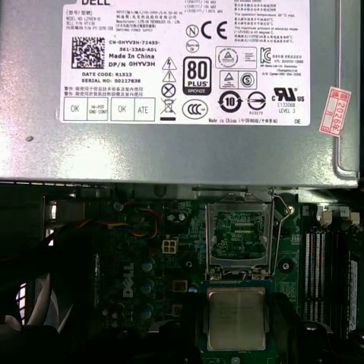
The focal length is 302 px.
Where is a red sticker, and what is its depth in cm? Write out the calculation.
Pixel: (333, 111)
Endpoints: (329, 134), (340, 89)
Span in the image = sqrt((340 - 329)^2 + (134 - 89)^2) = 46 px
Actual span ≈ 1.5 cm
Distance = focal length * actual span / span in the image = 302 * 1.5 / 46 = 9.8 cm
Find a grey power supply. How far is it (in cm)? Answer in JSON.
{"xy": [22, 144], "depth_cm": 9.2}
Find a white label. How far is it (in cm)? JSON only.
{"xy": [185, 63], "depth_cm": 9.3}
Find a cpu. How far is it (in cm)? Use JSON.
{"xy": [236, 321], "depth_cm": 15.3}
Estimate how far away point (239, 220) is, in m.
0.235
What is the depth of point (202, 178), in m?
0.093
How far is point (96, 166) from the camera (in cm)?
9.2
